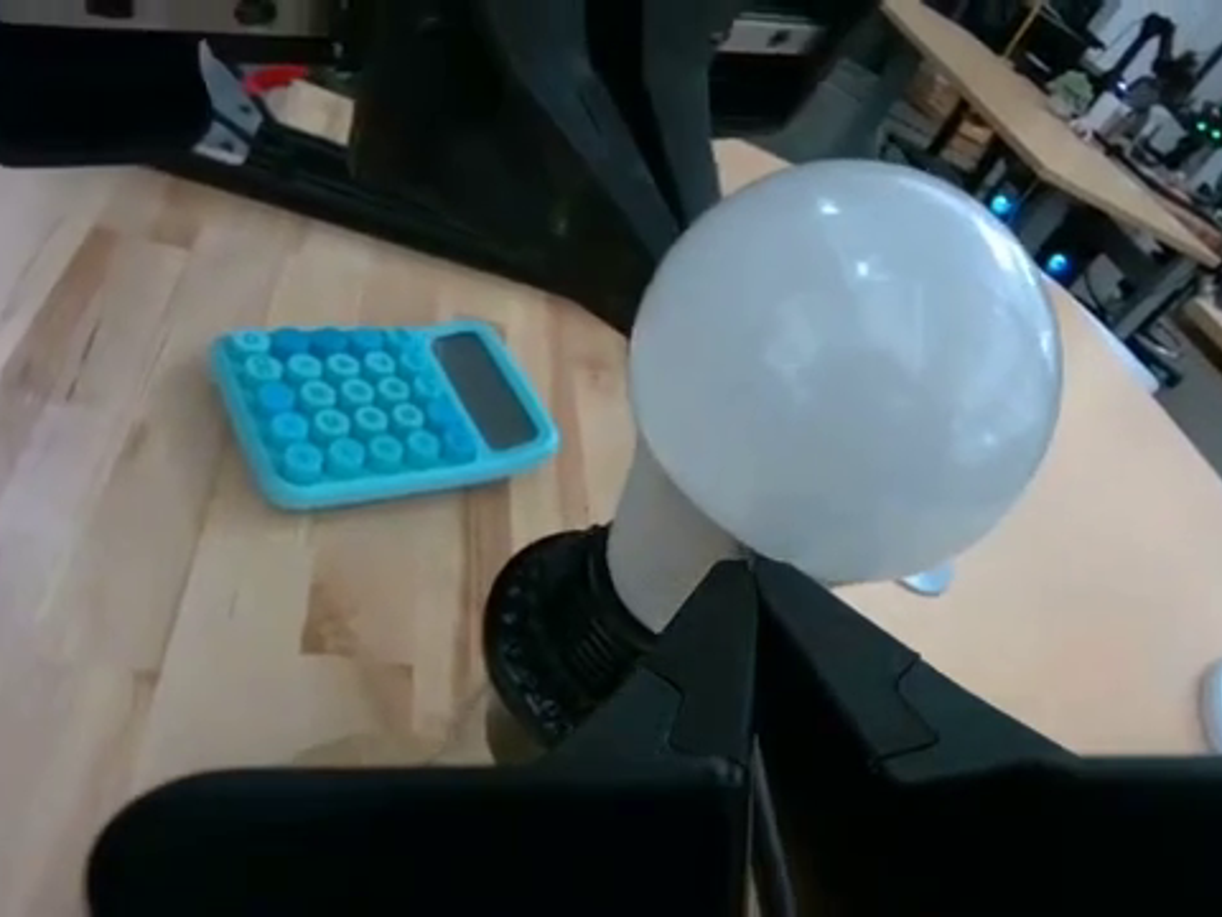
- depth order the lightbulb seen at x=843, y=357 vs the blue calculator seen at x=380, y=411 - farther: the blue calculator
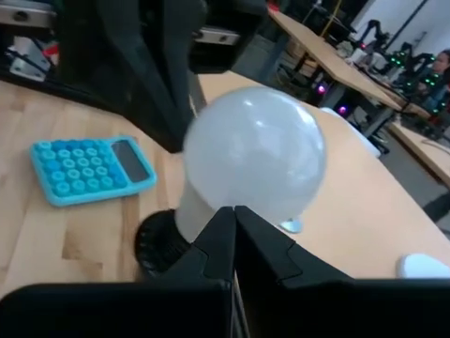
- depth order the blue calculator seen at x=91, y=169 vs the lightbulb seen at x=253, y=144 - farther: the blue calculator
